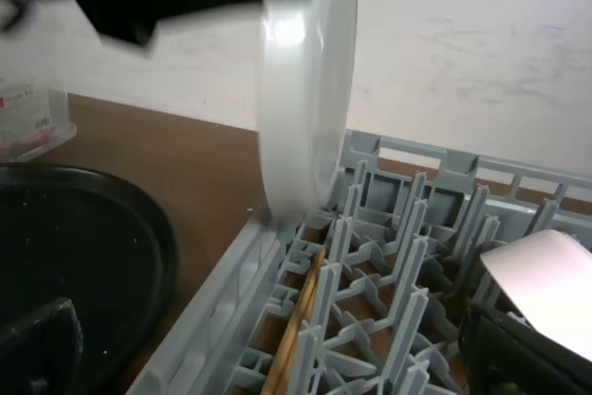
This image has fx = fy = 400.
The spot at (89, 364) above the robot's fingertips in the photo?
no
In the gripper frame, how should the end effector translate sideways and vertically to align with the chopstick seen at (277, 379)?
1 centimeter right and 15 centimeters down
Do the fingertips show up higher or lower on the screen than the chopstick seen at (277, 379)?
higher
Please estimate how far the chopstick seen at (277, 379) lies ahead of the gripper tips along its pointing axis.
10 centimeters
